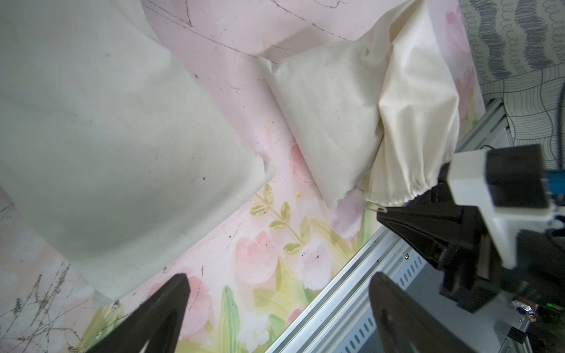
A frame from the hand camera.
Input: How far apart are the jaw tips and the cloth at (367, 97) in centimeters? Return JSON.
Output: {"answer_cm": 17.1}
